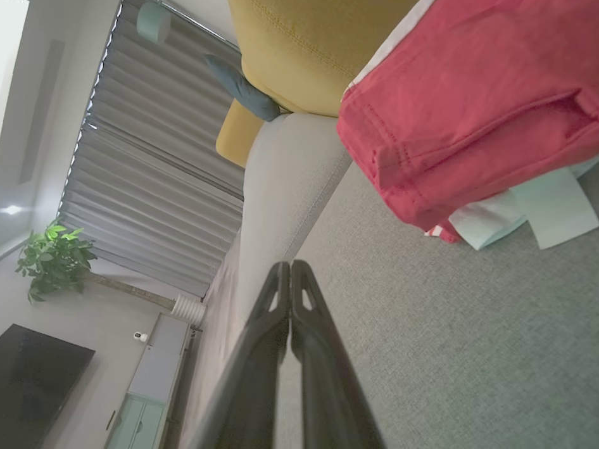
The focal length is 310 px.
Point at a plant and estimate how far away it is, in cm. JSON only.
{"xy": [57, 254], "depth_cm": 311.0}
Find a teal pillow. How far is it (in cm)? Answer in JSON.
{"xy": [251, 98], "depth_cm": 173.7}
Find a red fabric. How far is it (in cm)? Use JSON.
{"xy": [524, 77], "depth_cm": 12.5}
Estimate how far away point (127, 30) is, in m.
3.140
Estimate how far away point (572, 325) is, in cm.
12.7
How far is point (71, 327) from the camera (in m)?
2.990
